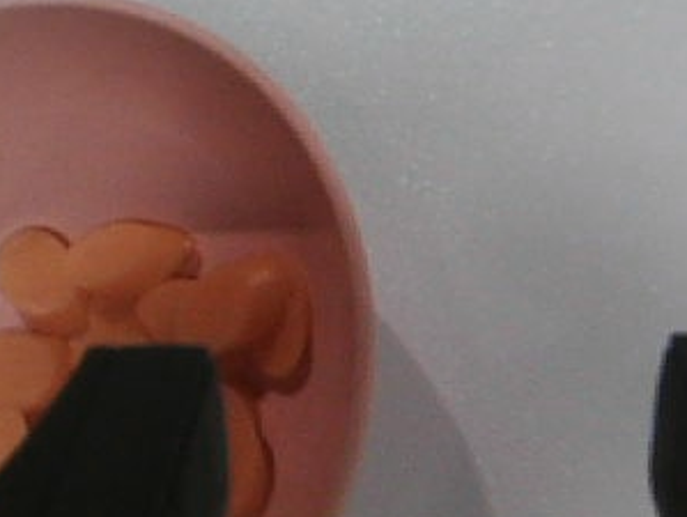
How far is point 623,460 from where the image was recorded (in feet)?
0.771

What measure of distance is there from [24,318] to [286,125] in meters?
0.077

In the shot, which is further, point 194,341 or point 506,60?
point 506,60

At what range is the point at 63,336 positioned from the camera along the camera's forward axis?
9.81 inches

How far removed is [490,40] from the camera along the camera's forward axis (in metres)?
0.259

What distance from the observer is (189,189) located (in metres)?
0.249

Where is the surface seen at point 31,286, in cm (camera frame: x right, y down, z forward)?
(-6.6, 0.5, 24.9)

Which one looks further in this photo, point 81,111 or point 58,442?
point 81,111

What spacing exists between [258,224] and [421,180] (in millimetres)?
39

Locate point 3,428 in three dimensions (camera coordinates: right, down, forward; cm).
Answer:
(-6.7, 3.3, 23.7)

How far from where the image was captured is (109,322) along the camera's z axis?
0.248 m

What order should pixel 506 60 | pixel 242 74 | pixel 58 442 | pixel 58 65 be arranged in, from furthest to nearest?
1. pixel 506 60
2. pixel 58 65
3. pixel 242 74
4. pixel 58 442

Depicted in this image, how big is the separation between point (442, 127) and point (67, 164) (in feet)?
0.272

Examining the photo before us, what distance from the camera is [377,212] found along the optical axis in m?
0.256

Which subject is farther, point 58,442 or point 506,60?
point 506,60

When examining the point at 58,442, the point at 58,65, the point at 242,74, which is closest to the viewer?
the point at 58,442

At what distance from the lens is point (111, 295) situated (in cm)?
24.7

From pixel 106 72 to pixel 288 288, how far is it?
0.059m

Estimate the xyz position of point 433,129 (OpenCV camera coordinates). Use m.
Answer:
(0.020, -0.029, 0.257)

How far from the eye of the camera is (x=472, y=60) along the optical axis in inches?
10.19

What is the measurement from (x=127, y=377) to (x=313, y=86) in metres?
0.164

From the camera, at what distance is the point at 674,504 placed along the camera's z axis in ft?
0.377
